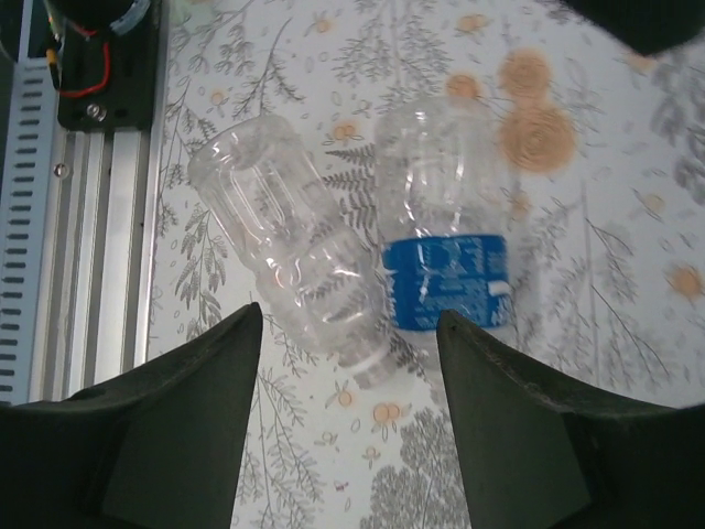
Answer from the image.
**what depth is the blue-label bottle at (446, 277) at
[centimeters] Leave out the unit.**
21

**What distance is point (573, 20) from the camera at (centimeters)? Leave out the unit.**
27

**Let me know the depth of point (343, 103). [centimeters] Leave out the unit.**
29

**What's the camera depth reading for point (519, 38) (centimeters)? Leave out the unit.**
28

